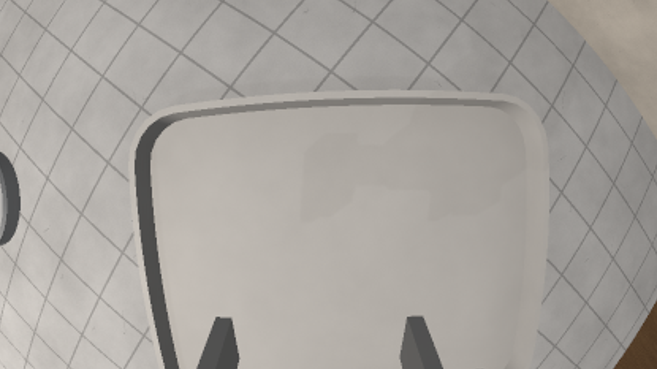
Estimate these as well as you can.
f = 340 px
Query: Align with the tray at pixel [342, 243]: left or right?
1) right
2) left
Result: 1)
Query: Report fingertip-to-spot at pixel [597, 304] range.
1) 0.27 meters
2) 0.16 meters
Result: 1)
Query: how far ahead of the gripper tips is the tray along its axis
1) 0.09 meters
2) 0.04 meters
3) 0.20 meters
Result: 1)
